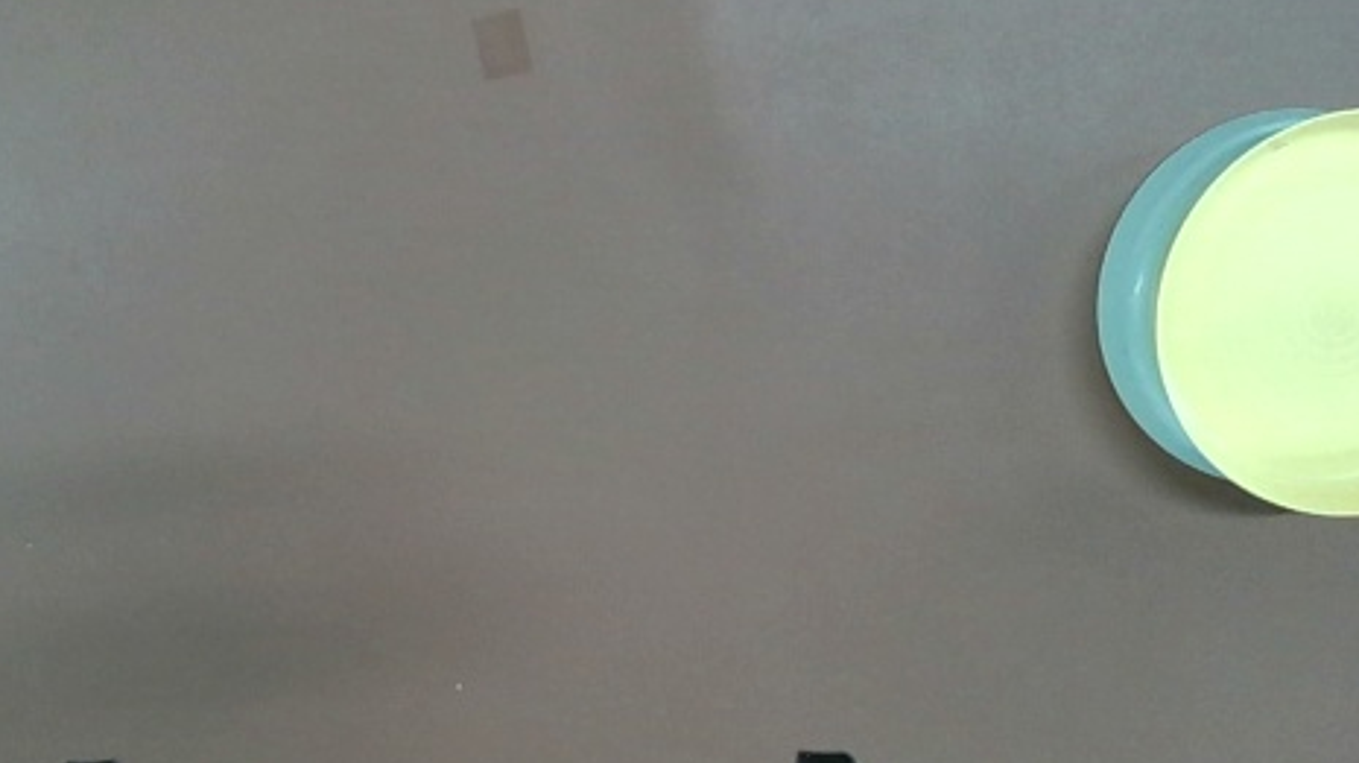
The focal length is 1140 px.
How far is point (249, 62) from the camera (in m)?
0.54
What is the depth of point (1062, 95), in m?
0.53
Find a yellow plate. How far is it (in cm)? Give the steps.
Location: (1307, 305)
Opposite edges: (1309, 121), (1309, 510)
Apparent size = 510 - 121 = 389 px
Physical size: about 18.2 cm
Depth = focal length * physical size / apparent size = 1140 * 18.2 / 389 = 53.3 cm
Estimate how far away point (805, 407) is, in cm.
55.2
